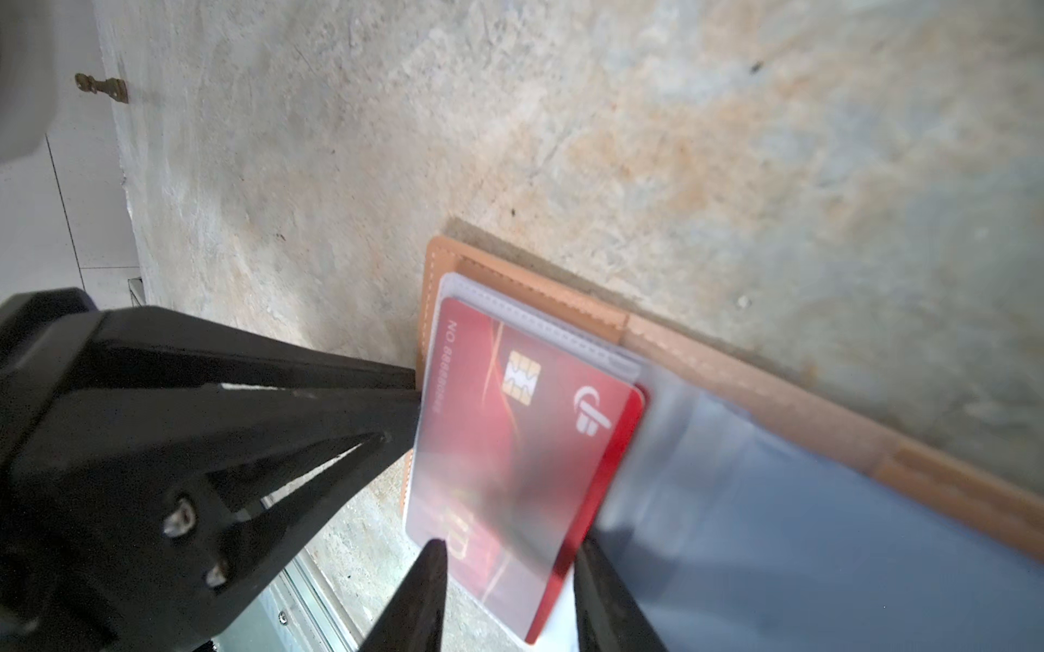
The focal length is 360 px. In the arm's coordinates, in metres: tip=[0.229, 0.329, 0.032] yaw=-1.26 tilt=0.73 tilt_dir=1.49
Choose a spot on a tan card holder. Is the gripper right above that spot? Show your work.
Tan card holder: pixel (937, 492)
Where the gripper would land: (522, 539)
Gap right in the picture ≈ 0.072 m
Gap up in the picture ≈ 0.039 m
Picture right, in the arm's axes = (cos(yaw), sin(yaw)) = (cos(-1.26), sin(-1.26)) = (0.306, -0.952)
Picture up, in the arm's axes = (-sin(yaw), cos(yaw)) = (0.952, 0.306)
Move = gap right * picture right + gap up * picture up = 0.072 * (0.306, -0.952) + 0.039 * (0.952, 0.306) = (0.059, -0.057) m
Goal = tip + move = (0.229, 0.329) + (0.059, -0.057) = (0.288, 0.272) m
Length of the move = sqrt(0.059^2 + (-0.057)^2) = 0.082 m
Lined up (within 0.02 m)? 0.082 >= 0.02, so no
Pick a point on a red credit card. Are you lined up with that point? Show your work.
Red credit card: pixel (527, 417)
Where the gripper would land: (522, 539)
Gap right in the picture ≈ 0.002 m
Gap up in the picture ≈ 0.034 m
Picture right, in the arm's axes = (cos(yaw), sin(yaw)) = (cos(-1.26), sin(-1.26)) = (0.306, -0.952)
Picture up, in the arm's axes = (-sin(yaw), cos(yaw)) = (0.952, 0.306)
Move = gap right * picture right + gap up * picture up = 0.002 * (0.306, -0.952) + 0.034 * (0.952, 0.306) = (0.033, 0.009) m
Goal = tip + move = (0.229, 0.329) + (0.033, 0.009) = (0.262, 0.338) m
Length of the move = sqrt(0.033^2 + 0.009^2) = 0.034 m
Lined up (within 0.02 m)? 0.034 >= 0.02, so no
